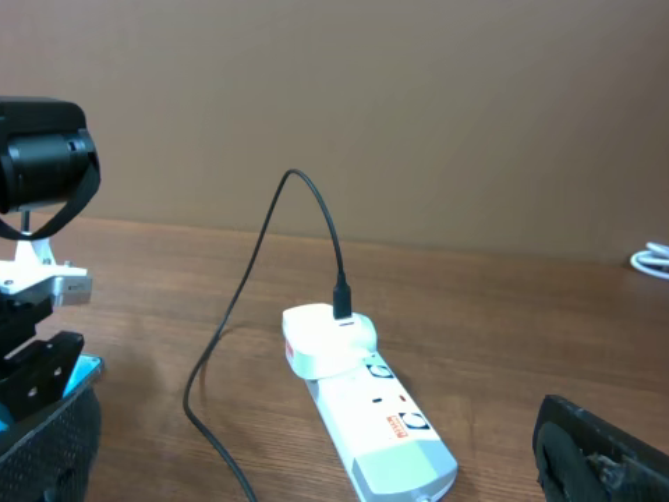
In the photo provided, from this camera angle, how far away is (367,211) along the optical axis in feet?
2.091

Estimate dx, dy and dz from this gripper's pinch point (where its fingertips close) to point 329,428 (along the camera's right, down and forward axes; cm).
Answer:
(0.0, 9.3, 23.0)

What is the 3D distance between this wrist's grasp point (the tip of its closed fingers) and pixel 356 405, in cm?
24.1

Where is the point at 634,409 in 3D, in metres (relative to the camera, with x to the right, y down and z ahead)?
(0.242, 0.128, 0.370)

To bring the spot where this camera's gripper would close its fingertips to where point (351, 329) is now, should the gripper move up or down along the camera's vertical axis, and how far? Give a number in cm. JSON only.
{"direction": "down", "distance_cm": 2.6}

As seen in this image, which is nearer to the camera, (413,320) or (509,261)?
(413,320)

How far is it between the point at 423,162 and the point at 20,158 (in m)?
0.462

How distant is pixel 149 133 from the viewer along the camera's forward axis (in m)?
0.627

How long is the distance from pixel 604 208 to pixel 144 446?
0.592 metres

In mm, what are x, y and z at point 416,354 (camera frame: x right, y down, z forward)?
(75, 95, 419)

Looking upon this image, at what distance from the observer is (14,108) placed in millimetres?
249

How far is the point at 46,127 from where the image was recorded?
0.267 m

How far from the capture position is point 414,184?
0.612 m

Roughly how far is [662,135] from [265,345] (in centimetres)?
52.3

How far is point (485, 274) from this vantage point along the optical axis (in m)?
0.573

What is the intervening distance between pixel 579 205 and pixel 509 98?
0.171 m

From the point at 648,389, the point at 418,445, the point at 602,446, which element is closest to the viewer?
the point at 602,446

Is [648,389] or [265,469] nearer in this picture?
[265,469]

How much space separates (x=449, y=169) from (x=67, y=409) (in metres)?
0.570

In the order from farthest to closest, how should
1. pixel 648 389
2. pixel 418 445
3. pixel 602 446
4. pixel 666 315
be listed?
1. pixel 666 315
2. pixel 648 389
3. pixel 418 445
4. pixel 602 446

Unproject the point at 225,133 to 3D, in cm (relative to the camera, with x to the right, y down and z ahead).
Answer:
(-15.0, -16.1, 61.4)

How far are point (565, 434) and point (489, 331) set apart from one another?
0.395 m

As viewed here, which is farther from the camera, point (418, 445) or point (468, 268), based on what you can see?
point (468, 268)

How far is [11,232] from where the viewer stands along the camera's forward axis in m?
0.277

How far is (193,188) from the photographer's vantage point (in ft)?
2.153

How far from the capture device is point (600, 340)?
455 mm

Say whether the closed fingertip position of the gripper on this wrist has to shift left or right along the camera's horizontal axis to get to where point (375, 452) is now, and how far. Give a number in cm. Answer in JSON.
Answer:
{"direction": "right", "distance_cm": 3.0}
